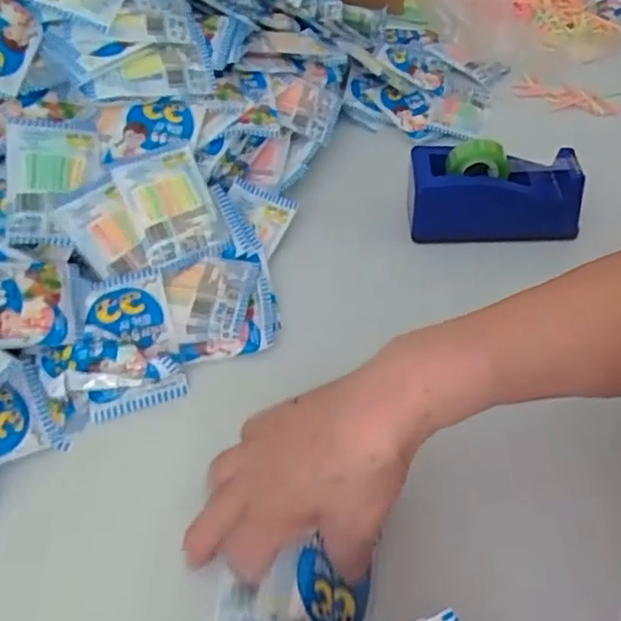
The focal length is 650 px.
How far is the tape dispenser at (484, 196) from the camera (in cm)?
56.3
